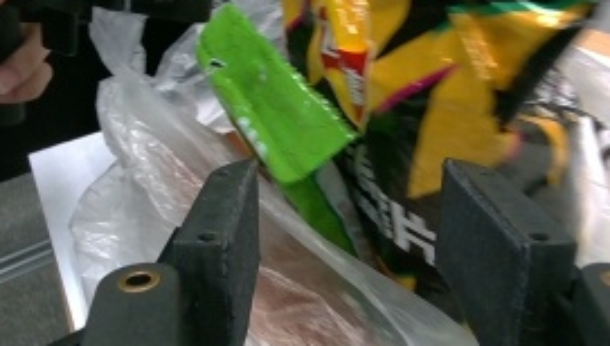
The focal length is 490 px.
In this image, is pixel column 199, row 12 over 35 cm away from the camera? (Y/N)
N
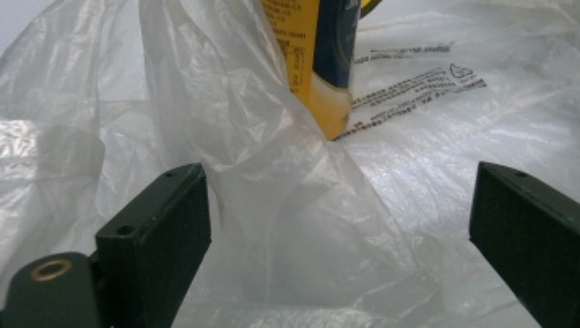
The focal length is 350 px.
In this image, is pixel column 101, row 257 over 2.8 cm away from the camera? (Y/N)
Y
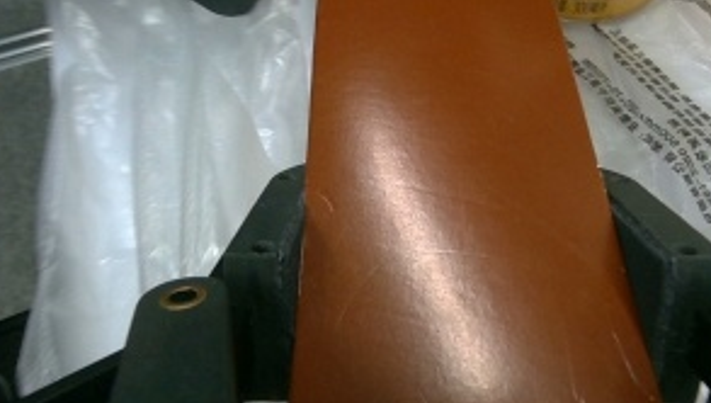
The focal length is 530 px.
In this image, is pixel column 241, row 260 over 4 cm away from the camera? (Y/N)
Y
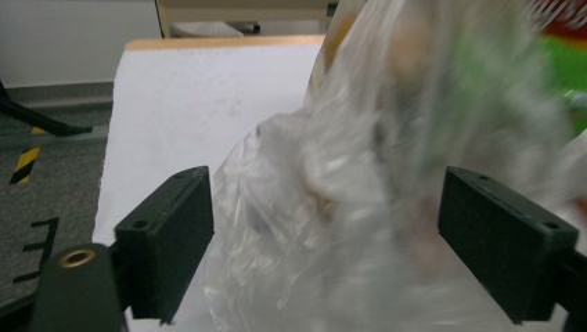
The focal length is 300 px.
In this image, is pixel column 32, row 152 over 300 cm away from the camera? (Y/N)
N
